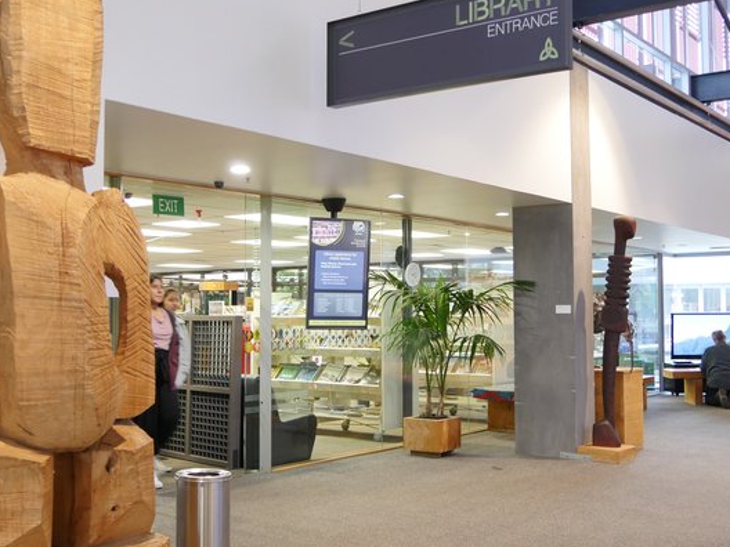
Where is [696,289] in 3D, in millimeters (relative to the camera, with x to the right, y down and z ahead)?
(5385, 258, 14455)

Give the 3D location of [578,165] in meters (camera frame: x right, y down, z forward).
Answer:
(1.82, -0.93, 7.56)

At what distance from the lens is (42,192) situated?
2368 millimetres

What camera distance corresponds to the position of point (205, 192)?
6534 mm

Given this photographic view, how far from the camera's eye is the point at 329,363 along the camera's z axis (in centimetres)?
738

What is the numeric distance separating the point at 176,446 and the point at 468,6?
4.49 meters

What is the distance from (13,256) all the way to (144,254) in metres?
0.43

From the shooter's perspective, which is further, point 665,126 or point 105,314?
point 665,126

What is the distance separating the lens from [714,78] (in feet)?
35.6

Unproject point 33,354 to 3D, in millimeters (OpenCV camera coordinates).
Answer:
(-851, 208, 2254)

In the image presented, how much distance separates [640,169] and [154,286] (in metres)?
5.24

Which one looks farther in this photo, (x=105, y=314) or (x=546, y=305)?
(x=546, y=305)

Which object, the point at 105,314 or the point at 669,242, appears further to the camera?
the point at 669,242

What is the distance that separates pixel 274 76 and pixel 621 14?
3654 millimetres

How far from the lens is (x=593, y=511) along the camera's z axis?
17.6 feet

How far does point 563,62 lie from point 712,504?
10.7 ft

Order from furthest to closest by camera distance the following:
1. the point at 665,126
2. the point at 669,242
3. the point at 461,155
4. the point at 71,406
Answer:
the point at 669,242 > the point at 665,126 > the point at 461,155 > the point at 71,406

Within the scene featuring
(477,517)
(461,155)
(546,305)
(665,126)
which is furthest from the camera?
(665,126)

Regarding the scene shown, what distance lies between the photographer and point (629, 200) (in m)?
8.60

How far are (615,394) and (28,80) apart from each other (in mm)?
6326

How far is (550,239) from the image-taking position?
7.52m

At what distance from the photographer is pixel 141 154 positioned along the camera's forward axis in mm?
5199

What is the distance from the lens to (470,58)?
4070 millimetres
